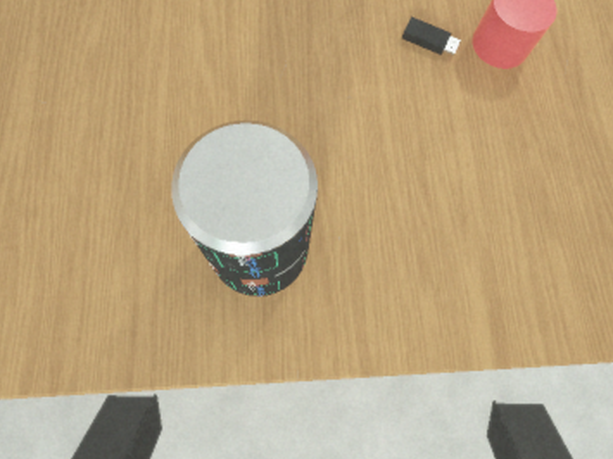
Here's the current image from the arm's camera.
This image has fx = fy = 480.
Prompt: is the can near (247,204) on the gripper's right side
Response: No

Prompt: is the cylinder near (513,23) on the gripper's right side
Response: Yes

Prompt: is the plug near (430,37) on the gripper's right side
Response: Yes

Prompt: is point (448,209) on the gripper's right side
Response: Yes

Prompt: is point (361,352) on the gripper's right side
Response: Yes

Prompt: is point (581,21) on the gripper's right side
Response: Yes

